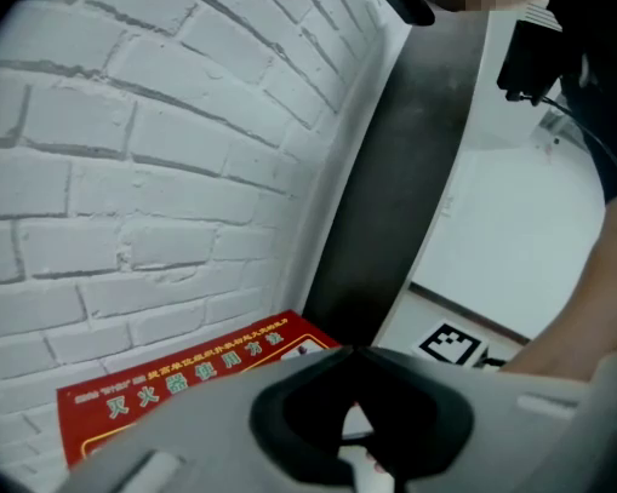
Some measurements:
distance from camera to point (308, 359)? 8.4 cm.
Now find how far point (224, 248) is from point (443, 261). 303.3 cm.
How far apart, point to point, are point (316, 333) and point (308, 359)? 23.1 cm.
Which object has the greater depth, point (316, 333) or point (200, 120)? Point (316, 333).
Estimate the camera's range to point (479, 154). 204.1 cm.
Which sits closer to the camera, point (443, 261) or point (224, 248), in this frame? Point (224, 248).
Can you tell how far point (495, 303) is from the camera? 167.8 cm.
